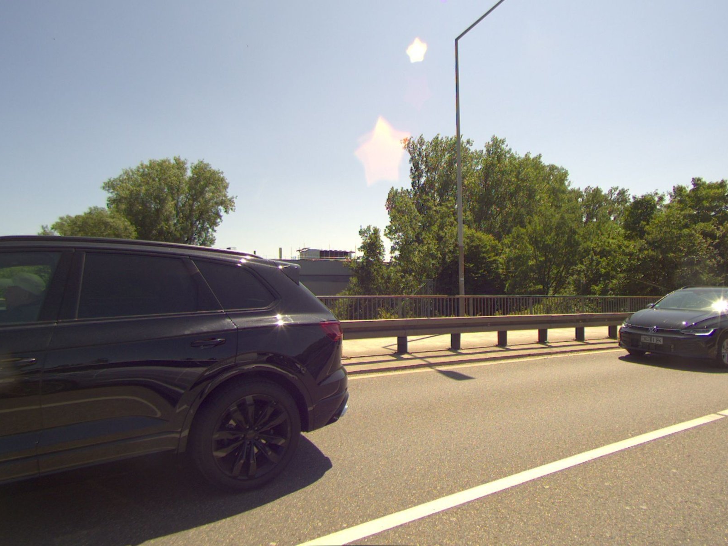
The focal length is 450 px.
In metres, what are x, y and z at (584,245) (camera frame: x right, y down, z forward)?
(21.02, -2.50, 42.51)

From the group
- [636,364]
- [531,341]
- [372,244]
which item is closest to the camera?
[636,364]

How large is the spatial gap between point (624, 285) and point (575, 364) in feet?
91.4

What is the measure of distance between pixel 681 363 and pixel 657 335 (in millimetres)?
781

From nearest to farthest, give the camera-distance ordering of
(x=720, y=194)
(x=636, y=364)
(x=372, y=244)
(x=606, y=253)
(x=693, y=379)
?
1. (x=693, y=379)
2. (x=636, y=364)
3. (x=720, y=194)
4. (x=606, y=253)
5. (x=372, y=244)

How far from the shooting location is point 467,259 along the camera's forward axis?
48.1 meters

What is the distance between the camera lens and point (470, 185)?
208ft

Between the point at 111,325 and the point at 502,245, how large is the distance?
49.6m

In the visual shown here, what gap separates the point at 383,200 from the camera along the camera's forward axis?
7572 cm

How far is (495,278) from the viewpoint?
158ft

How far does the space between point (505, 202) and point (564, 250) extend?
25.1m

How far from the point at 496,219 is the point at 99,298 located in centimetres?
7404

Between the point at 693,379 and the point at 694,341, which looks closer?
the point at 693,379

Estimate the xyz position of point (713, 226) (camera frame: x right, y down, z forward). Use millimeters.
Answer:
(22768, -2917, 29097)

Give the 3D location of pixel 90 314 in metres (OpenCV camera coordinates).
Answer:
(-1.82, 0.27, 2.98)

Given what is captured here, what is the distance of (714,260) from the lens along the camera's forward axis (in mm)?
26715

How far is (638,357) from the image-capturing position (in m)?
8.72

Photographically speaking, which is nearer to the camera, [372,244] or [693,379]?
[693,379]

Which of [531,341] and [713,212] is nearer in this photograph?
[531,341]

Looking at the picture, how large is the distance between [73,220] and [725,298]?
291ft

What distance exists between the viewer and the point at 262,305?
3.30 m

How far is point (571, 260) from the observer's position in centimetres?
4271

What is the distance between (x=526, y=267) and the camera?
4350 cm
